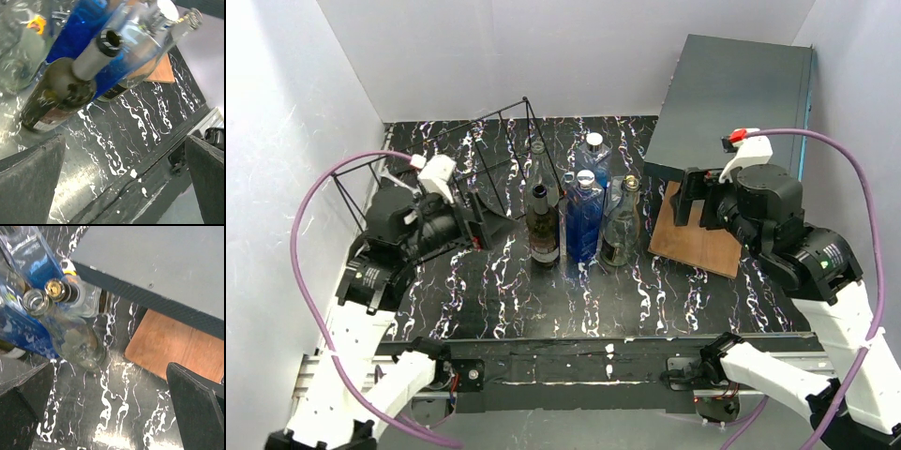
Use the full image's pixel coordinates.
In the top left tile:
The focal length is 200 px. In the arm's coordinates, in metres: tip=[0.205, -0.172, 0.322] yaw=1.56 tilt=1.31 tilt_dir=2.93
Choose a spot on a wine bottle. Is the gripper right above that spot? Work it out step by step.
Wine bottle: pixel (57, 93)
Where the gripper would land: (29, 170)
Error right in the image ≈ -0.020 m (measured in the arm's xy plane; from this camera angle, the point appears right of the landing spot)
Error up in the image ≈ 0.080 m
Image right, in the arm's axes = (cos(yaw), sin(yaw)) = (cos(1.56), sin(1.56)) = (0.011, 1.000)
Image up, in the arm's axes = (-sin(yaw), cos(yaw)) = (-1.000, 0.011)
Move = error right × image right + error up × image up = -0.020 × (0.011, 1.000) + 0.080 × (-1.000, 0.011) = (-0.080, -0.019) m
Target = tip + move = (0.205, -0.172) + (-0.080, -0.019) = (0.125, -0.191) m
Length of the move = √((-0.080)² + (-0.019)²) = 0.082 m
Lined up (within 0.02 m)? 0.082 ≥ 0.02, so no
